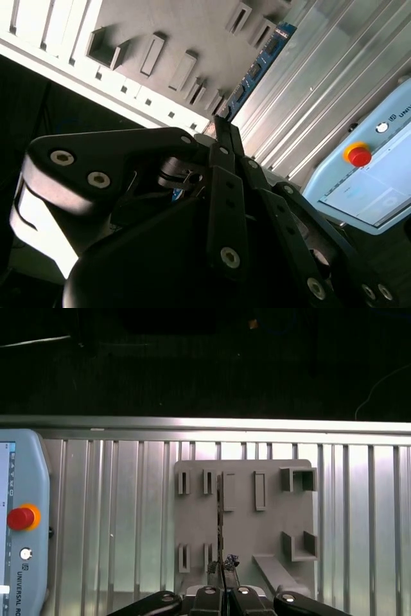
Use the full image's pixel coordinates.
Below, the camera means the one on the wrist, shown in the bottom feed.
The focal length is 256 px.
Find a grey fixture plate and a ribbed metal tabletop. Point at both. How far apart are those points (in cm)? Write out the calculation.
Grey fixture plate: pixel (247, 529), depth ~ 37.8 cm
Ribbed metal tabletop: pixel (129, 520), depth ~ 38.6 cm
Difference in the image plane ~ 17.8 cm
Depth difference = 38.6 - 37.8 = 0.8 cm
Straight-line distance = sqrt(difference in the image plane**2 + depth difference**2) = sqrt(17.8**2 + 0.8**2) = 17.8 cm
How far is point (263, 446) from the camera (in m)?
0.391
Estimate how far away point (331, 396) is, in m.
1.172
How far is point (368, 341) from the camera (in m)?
1.188
